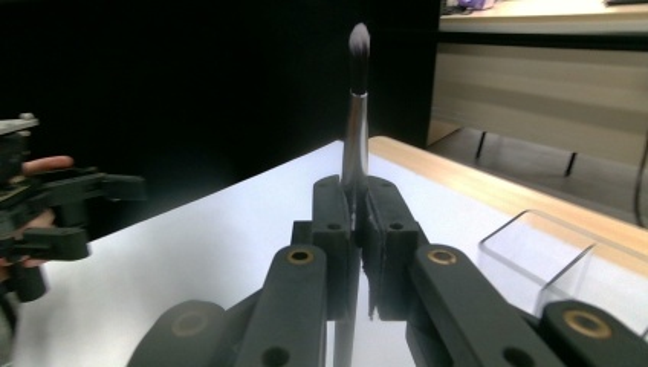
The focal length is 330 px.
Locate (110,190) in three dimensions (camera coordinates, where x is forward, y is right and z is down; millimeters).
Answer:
(321, -207, 7)

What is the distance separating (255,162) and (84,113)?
1.494ft

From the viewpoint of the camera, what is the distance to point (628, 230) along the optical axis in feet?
1.22

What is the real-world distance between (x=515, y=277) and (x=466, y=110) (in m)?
1.54

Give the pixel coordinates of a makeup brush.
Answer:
(356, 115)

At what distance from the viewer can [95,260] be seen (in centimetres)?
41.7

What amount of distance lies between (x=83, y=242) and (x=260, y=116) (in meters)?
0.80

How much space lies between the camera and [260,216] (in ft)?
1.49

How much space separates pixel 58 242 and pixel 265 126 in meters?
0.82

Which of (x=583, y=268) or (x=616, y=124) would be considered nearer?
(x=583, y=268)

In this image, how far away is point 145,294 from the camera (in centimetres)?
35.6

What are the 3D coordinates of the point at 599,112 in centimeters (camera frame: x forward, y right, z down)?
(116.6, 97.8, -24.9)

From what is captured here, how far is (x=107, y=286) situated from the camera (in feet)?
1.23

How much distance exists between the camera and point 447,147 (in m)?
1.99

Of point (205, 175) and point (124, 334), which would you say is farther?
point (205, 175)

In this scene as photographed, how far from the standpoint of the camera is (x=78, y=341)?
31.5 centimetres

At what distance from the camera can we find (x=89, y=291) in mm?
371
